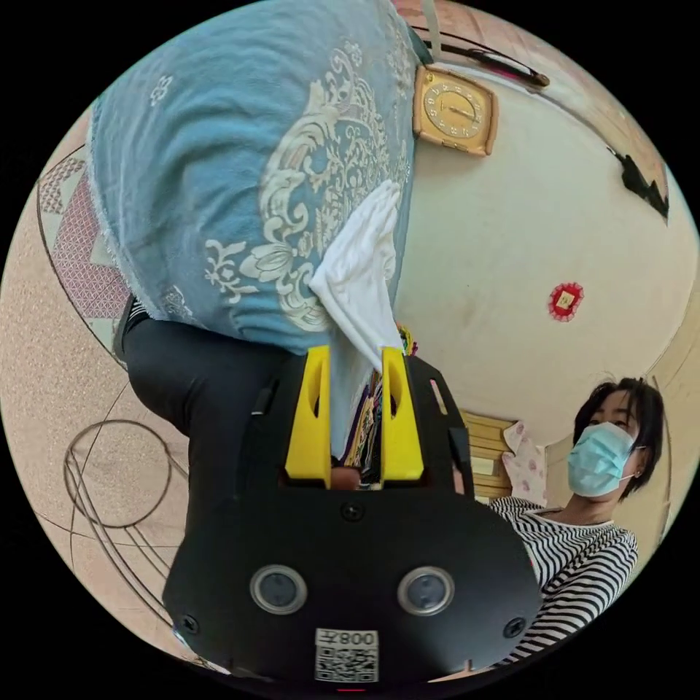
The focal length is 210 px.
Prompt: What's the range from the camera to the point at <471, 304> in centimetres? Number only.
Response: 133.4

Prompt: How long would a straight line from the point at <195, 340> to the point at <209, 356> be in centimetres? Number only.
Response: 5.9

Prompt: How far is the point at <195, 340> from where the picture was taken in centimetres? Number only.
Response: 25.9

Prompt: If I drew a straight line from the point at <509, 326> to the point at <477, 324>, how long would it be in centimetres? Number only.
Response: 26.8

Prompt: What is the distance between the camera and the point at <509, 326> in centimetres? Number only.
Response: 132.7

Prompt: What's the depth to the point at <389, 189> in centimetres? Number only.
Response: 39.6

